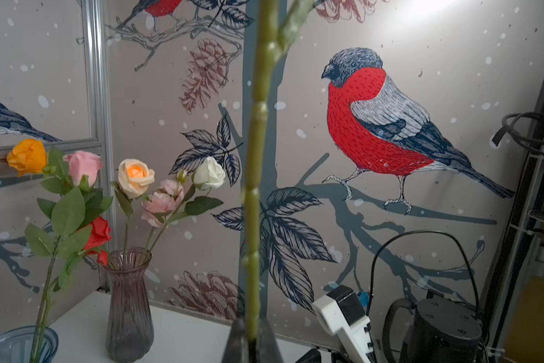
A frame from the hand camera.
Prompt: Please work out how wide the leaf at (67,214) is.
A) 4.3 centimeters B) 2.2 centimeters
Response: A

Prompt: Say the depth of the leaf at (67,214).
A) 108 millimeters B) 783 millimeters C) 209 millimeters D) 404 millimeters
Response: D

